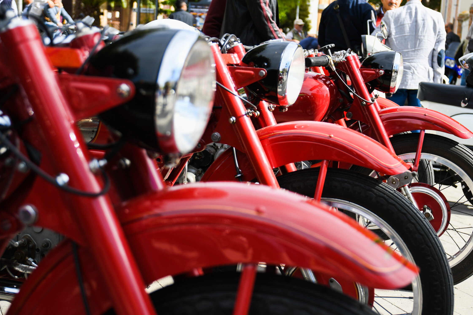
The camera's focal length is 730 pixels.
Operator: Any idea how wide the black headlight shell seen at column 160, row 87 is?
Robot: 17.8 centimetres
Operator: So how long's the round headlight lens seen at column 184, row 94?
Robot: 16.7 centimetres
Operator: How far away does the round headlight lens seen at column 184, row 94 sit from the point where this was shot?
Robot: 101.3 centimetres
